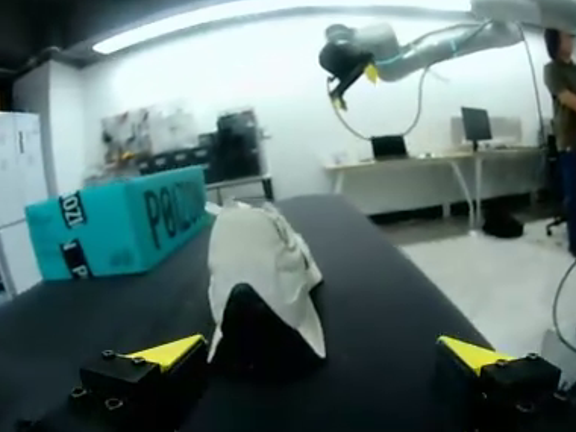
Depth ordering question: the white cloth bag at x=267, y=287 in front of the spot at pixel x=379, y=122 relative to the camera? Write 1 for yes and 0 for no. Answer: 1
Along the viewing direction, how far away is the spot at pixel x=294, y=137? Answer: 3.26 meters
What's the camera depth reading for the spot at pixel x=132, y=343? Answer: 0.28 meters
